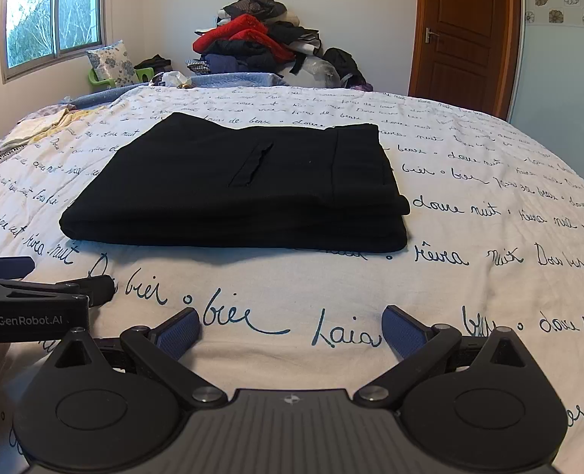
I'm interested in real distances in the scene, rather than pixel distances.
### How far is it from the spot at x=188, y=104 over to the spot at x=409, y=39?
6.9 feet

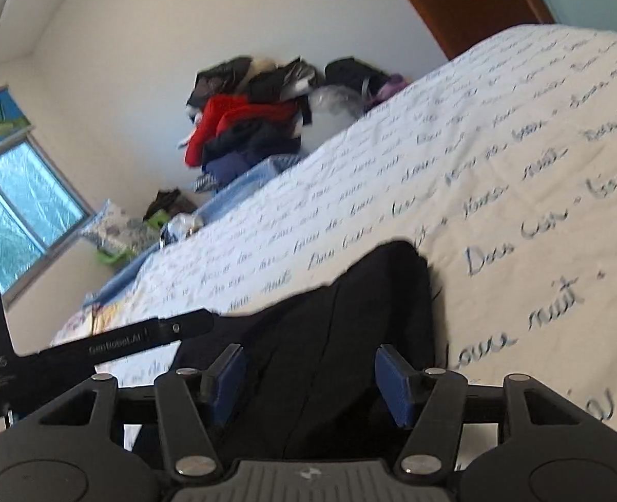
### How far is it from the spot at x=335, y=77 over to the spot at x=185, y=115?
3.7 feet

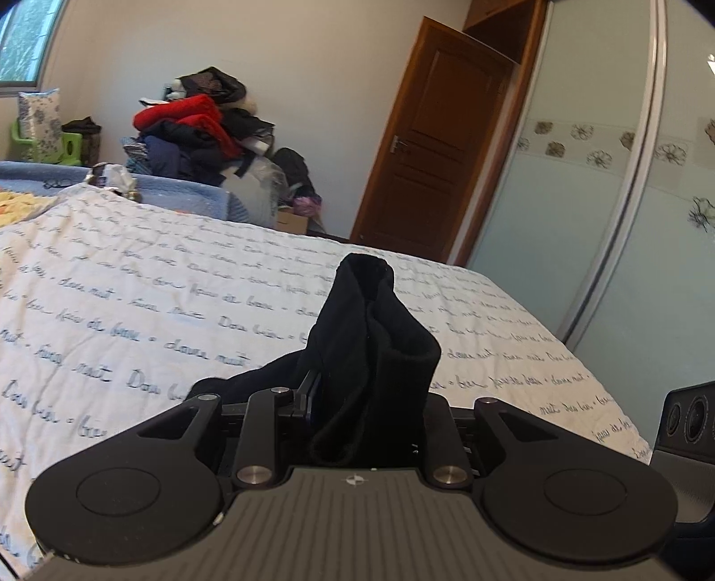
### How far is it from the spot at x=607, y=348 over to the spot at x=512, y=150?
3.5 feet

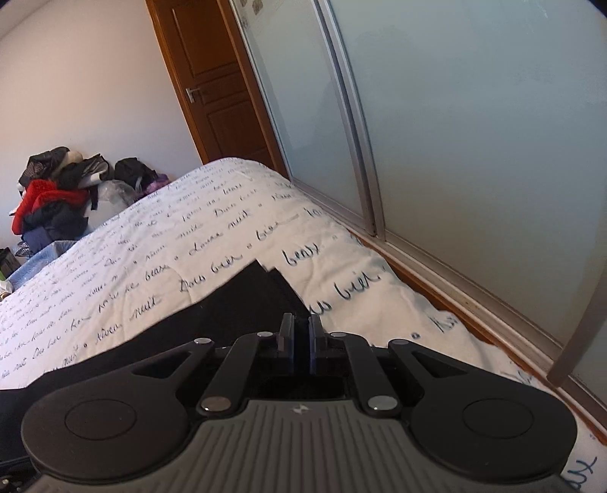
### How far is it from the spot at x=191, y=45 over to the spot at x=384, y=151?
6.9 feet

